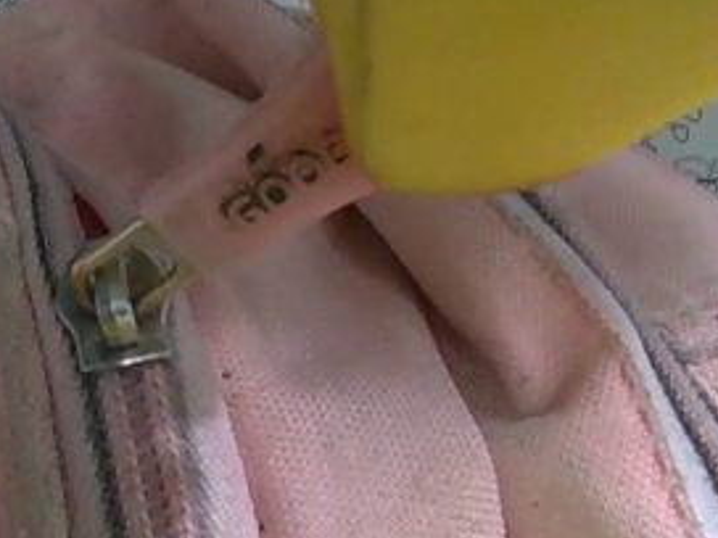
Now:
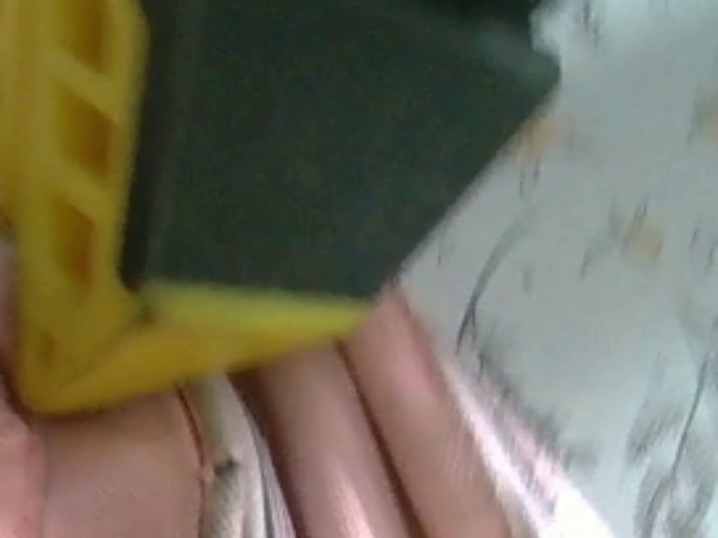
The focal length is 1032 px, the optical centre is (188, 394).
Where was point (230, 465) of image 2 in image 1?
moved
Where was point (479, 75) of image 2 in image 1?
moved
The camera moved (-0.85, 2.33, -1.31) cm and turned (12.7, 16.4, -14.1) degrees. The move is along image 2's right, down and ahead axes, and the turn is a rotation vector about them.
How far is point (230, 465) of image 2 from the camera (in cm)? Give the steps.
Match in image 1: it moved, so can't triangulate
Depth ≈ 11.8 cm
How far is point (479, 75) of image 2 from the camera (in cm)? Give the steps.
Match in image 1: it moved, so can't triangulate
Depth ≈ 10.1 cm
